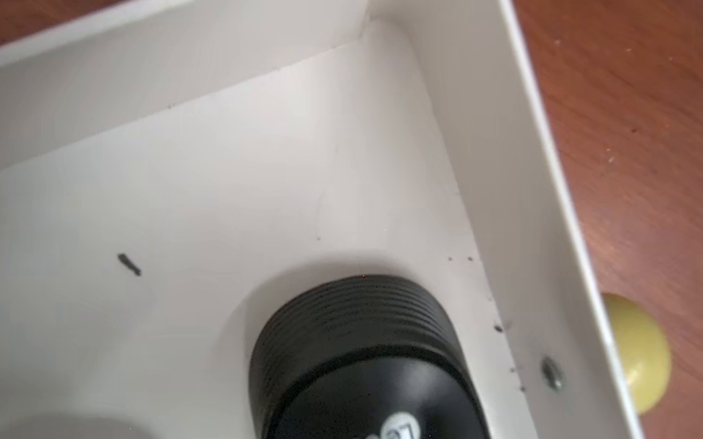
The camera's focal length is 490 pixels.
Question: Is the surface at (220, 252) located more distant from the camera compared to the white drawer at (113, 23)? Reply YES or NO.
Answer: YES

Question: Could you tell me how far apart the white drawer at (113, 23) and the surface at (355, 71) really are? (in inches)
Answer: 2.9 inches

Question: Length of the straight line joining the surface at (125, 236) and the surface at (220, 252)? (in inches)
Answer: 1.1 inches

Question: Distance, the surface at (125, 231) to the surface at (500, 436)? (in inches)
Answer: 5.2 inches

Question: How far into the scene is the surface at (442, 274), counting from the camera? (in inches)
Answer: 6.0 inches

